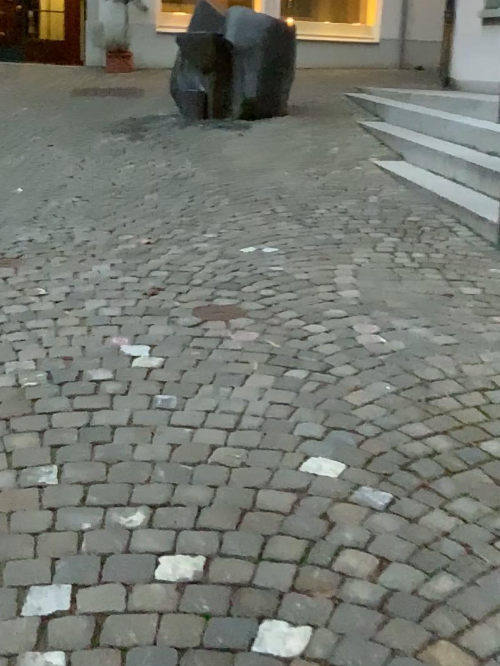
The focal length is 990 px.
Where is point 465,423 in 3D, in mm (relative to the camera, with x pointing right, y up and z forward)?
(643, -272, 2980)

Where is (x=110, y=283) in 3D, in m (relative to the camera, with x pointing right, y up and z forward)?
(-0.59, 0.21, 4.23)

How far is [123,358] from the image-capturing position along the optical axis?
135 inches

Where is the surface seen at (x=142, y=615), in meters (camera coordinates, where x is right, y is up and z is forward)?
(-0.22, -0.57, 2.11)

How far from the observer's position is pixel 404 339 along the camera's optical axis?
3.65 meters

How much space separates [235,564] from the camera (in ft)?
7.52

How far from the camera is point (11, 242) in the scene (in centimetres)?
485

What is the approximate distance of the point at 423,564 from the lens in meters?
2.29

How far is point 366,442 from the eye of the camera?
113 inches

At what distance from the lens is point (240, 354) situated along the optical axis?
349cm

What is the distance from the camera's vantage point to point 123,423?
2952 mm

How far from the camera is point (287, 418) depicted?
300cm
